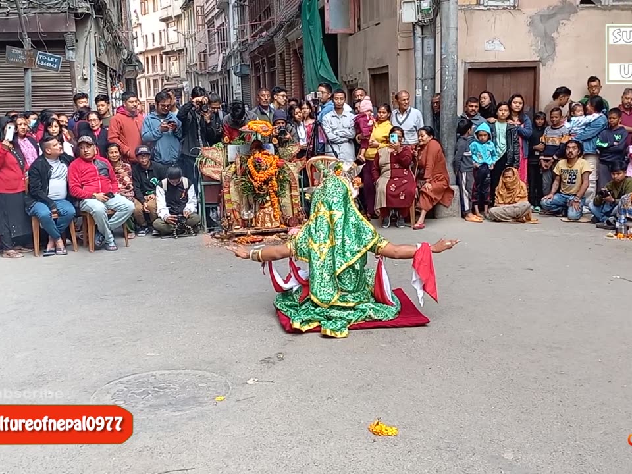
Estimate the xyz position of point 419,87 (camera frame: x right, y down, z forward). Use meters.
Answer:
(1.59, -2.29, 10.98)

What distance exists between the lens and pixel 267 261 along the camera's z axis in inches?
219

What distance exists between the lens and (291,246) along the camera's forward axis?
17.8 ft

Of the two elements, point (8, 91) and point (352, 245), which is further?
point (8, 91)

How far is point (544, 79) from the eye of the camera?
11.4m

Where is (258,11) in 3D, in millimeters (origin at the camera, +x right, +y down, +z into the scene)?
(-2249, -8813, 28088)

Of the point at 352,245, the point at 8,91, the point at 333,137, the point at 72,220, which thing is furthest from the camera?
the point at 8,91

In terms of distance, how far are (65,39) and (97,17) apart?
1.51 metres

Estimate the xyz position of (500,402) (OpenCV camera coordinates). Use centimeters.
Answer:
(101, 91, 391)

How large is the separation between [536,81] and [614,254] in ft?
15.4

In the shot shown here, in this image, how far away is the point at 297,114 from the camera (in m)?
10.4

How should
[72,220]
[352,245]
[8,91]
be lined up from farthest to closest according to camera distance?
1. [8,91]
2. [72,220]
3. [352,245]

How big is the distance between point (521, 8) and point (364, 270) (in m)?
7.53

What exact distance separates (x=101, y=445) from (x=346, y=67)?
13.1 m

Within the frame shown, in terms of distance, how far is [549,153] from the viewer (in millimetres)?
10272

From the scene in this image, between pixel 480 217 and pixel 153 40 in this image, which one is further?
pixel 153 40

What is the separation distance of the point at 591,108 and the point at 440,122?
2145mm

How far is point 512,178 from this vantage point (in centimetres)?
981

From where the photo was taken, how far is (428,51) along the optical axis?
426 inches

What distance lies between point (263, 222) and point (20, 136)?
313 centimetres

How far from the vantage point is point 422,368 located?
4459mm

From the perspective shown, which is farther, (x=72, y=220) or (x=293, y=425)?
(x=72, y=220)

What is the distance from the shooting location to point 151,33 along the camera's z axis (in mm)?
61639
